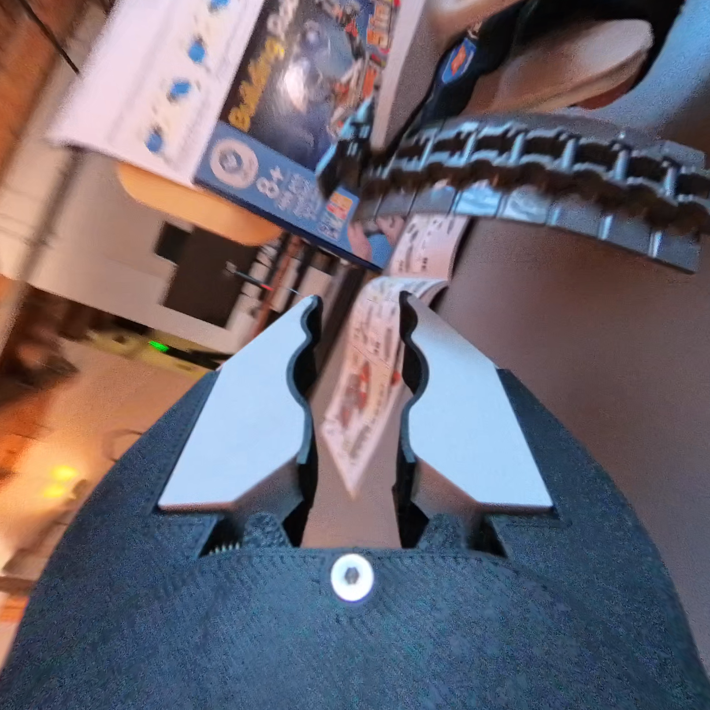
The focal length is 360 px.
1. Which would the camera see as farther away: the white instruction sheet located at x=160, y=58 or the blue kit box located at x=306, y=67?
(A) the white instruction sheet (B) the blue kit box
A
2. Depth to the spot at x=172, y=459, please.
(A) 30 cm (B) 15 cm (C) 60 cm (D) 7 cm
D
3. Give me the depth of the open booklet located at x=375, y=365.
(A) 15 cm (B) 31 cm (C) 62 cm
B
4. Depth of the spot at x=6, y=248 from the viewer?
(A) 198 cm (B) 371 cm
B
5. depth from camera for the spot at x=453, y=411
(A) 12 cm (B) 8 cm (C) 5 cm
B
